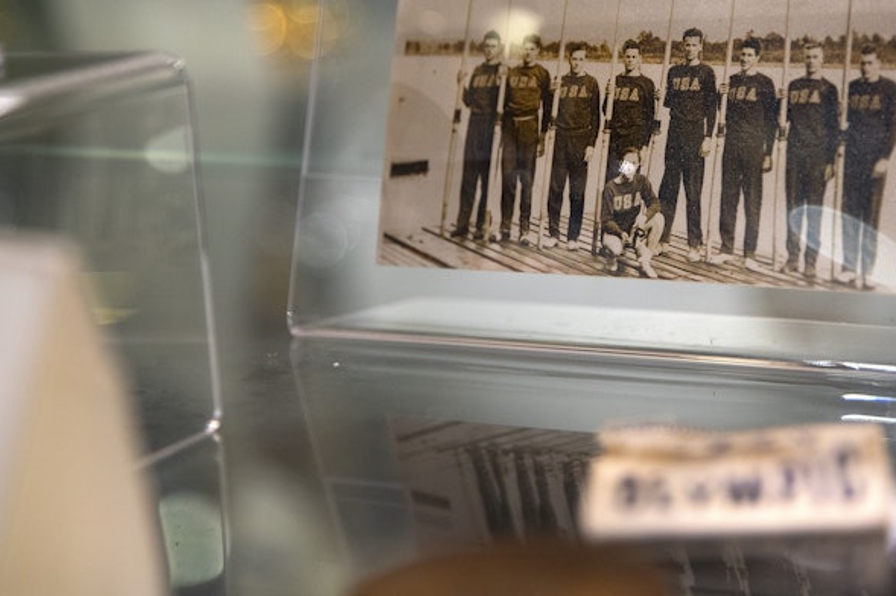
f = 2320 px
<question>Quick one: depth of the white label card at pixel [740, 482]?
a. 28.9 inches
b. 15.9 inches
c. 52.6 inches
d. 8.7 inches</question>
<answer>b</answer>
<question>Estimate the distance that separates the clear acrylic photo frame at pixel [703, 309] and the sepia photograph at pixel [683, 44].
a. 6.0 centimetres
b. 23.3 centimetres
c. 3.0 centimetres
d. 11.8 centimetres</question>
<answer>a</answer>
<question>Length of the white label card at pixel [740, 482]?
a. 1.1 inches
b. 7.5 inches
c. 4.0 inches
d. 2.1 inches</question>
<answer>d</answer>
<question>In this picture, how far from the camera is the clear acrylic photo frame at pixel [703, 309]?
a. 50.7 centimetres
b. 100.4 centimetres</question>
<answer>a</answer>
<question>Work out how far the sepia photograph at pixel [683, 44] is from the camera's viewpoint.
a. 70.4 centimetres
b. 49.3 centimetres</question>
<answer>b</answer>
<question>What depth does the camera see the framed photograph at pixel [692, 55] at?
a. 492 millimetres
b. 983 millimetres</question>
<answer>a</answer>
